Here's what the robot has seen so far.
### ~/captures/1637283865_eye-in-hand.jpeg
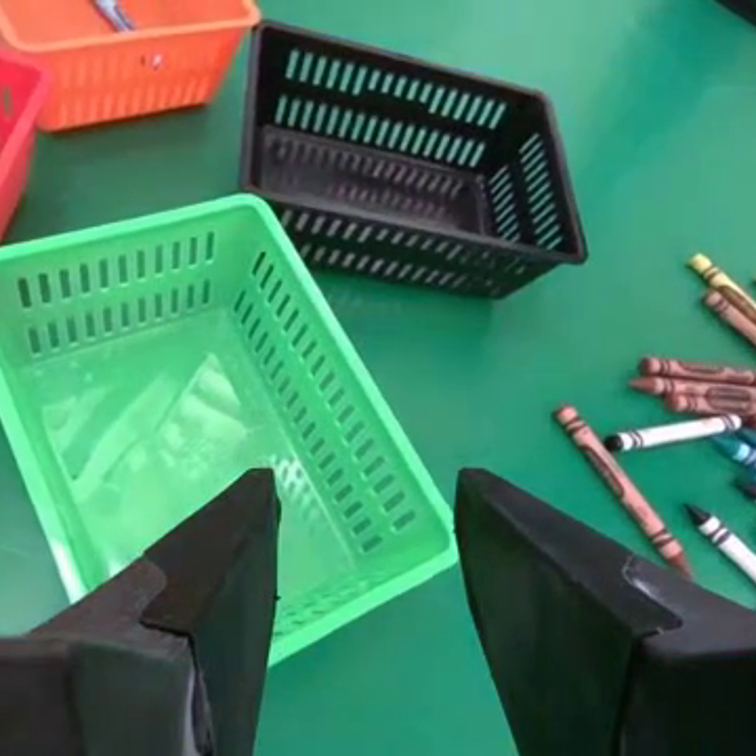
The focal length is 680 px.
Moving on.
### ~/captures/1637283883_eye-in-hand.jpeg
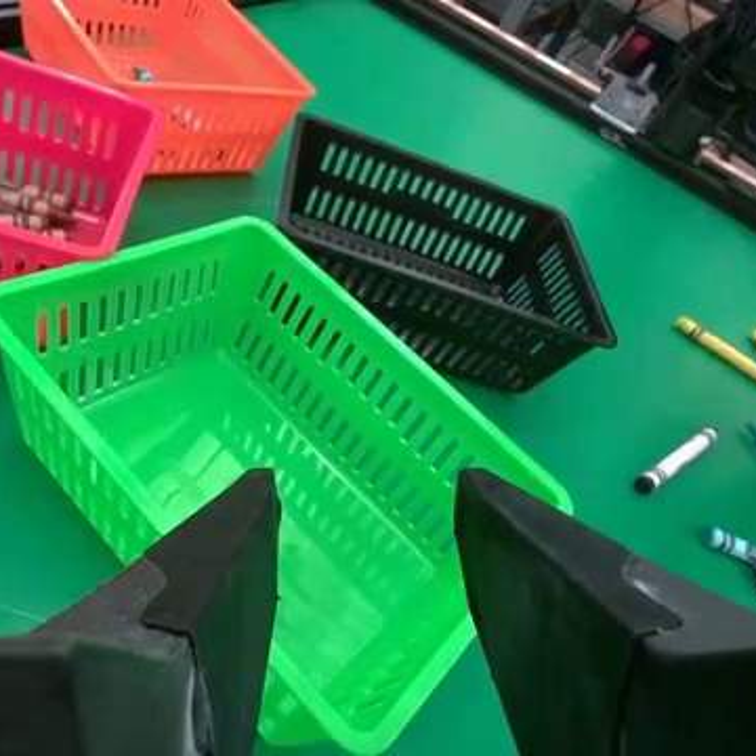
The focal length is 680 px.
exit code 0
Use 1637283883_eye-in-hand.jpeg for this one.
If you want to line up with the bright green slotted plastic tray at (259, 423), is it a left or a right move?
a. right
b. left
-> b
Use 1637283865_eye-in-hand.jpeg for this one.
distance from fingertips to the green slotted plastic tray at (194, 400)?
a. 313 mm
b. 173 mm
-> b
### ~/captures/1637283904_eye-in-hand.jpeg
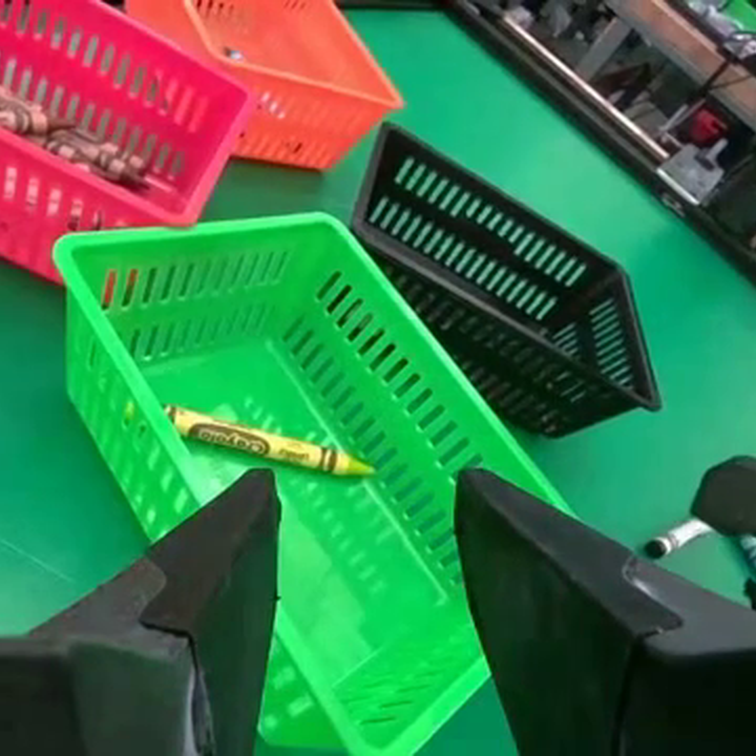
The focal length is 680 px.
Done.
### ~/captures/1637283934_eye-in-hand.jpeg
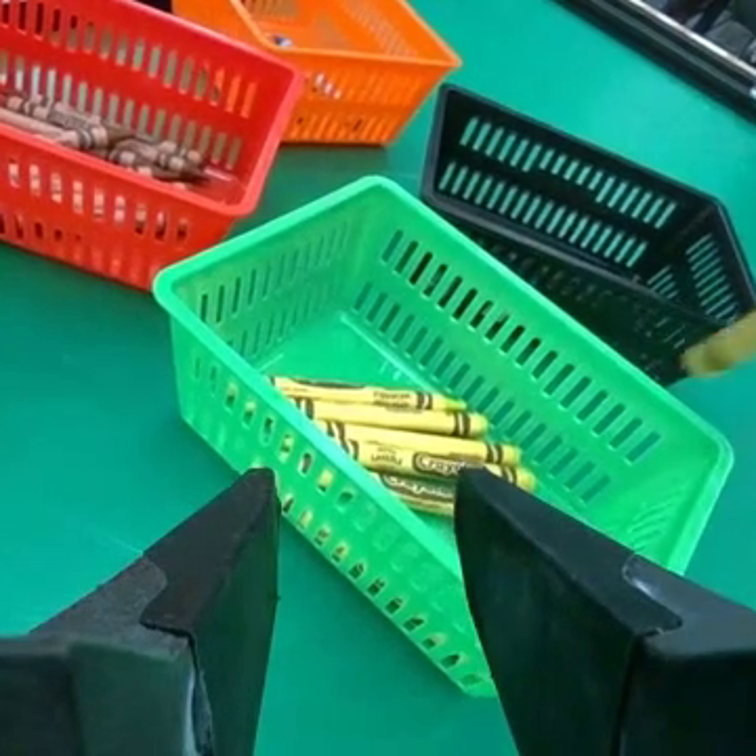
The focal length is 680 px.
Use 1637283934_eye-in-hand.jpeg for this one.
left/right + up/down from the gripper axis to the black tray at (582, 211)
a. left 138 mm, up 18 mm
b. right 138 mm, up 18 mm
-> b
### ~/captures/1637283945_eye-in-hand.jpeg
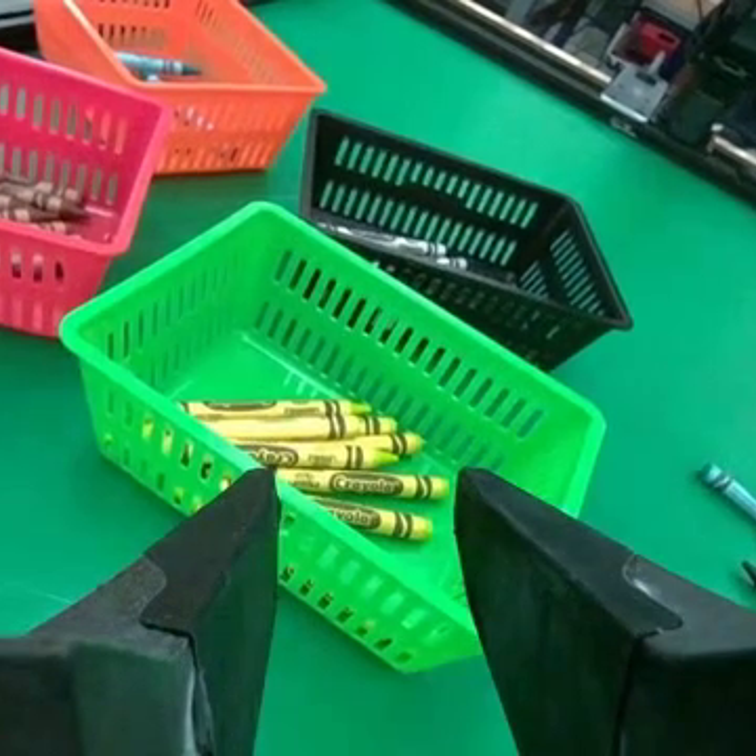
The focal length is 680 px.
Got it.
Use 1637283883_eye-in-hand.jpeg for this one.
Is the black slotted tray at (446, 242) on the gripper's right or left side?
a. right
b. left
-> a
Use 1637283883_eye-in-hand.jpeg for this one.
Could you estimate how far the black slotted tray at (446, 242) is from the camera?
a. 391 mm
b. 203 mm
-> a
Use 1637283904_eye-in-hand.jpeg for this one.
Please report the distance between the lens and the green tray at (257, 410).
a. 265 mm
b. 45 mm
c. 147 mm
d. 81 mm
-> a
